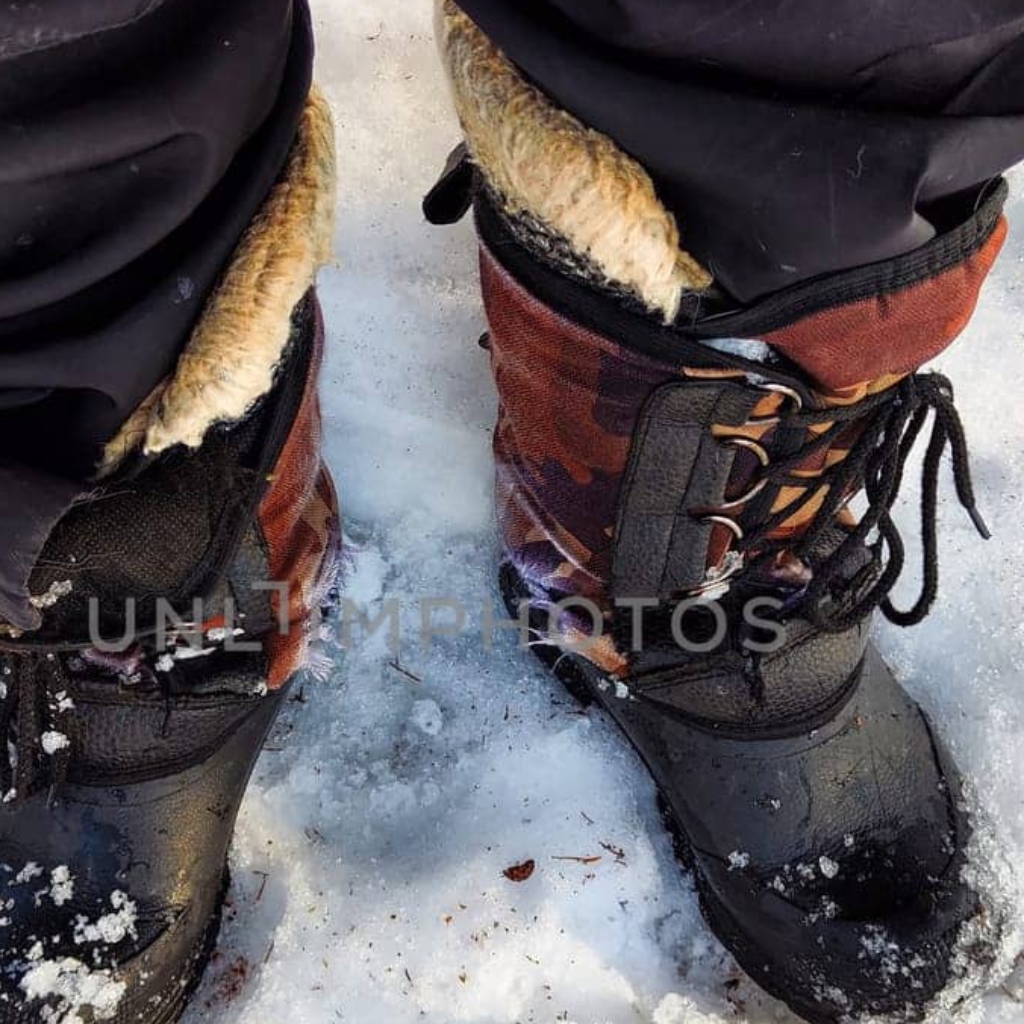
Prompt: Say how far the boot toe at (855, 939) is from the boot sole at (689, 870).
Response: Approximately 7.3 centimeters.

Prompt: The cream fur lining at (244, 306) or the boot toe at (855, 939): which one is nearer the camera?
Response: Going with the cream fur lining.

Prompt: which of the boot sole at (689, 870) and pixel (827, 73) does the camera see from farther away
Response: Probably the boot sole at (689, 870).

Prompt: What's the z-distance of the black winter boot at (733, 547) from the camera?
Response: Looks like 50.2 centimeters.

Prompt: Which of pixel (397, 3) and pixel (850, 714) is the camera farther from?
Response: Pixel (397, 3) is farther.

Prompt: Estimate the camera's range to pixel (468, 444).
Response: 64.6 centimeters.

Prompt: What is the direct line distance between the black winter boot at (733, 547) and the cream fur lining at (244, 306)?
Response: Close to 20.0 centimeters.

